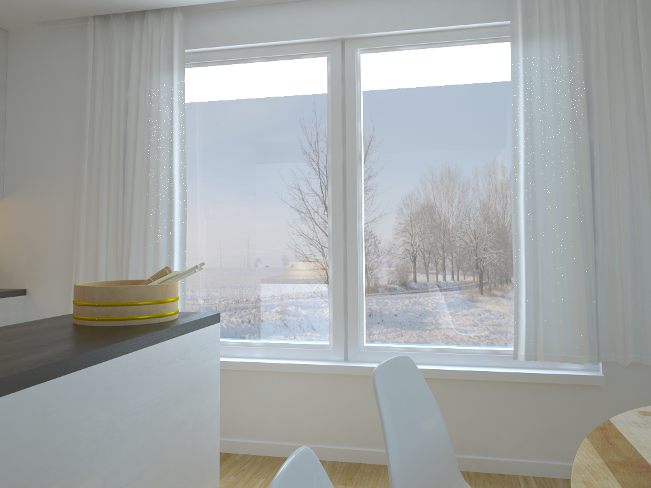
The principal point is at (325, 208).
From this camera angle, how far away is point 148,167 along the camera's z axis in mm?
3465

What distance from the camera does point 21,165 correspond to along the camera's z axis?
12.4 ft

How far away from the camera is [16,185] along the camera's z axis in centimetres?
377

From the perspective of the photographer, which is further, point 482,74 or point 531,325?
point 482,74

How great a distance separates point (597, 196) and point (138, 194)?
2615mm

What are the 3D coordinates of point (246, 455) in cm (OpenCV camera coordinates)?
(-46, 144, 329)

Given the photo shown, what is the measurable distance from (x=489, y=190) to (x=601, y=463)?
2.07 metres

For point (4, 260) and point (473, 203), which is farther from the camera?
point (4, 260)

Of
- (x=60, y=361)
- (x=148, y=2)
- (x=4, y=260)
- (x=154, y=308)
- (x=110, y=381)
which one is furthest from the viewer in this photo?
(x=4, y=260)

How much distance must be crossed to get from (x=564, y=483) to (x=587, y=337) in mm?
768

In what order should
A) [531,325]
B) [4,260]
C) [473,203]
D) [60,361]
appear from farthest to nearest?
[4,260], [473,203], [531,325], [60,361]

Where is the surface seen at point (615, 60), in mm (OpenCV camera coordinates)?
(1518, -775, 2949)

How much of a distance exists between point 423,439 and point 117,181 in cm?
262

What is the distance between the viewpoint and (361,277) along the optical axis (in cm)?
331

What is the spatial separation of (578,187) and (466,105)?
77cm

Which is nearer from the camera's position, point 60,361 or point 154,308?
point 60,361

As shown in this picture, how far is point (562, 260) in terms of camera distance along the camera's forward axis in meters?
2.91

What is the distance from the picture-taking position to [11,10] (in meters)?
3.52

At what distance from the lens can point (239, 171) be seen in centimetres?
353

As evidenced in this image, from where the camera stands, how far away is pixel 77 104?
3.70 metres

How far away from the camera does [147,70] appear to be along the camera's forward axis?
3.53m

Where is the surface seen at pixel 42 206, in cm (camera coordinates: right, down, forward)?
(-187, -1, 371)

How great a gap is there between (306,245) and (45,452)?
86.3 inches
